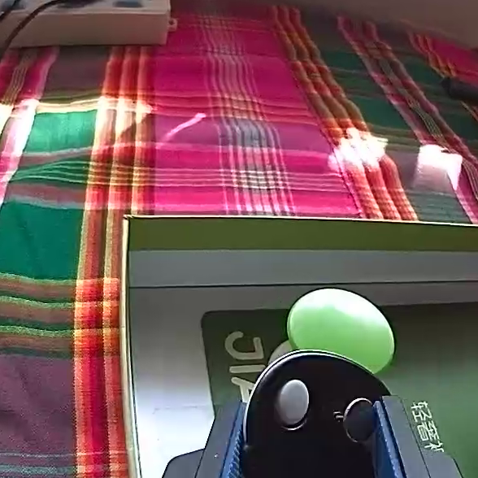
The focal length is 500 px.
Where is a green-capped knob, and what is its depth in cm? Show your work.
Location: (341, 330)
Edge pixels: (289, 310), (394, 342)
Size in pixels = √((394 - 289)² + (342 - 310)²) = 110 px
Real size ≈ 3.4 cm
Distance = focal length · real size / size in pixels = 500 · 3.4 / 110 = 15.5 cm
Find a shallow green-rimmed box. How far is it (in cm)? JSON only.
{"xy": [373, 236], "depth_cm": 18.6}
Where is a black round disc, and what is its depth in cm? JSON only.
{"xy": [308, 467], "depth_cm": 11.2}
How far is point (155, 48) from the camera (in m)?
0.306
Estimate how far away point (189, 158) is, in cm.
23.3
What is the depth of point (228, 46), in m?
0.330
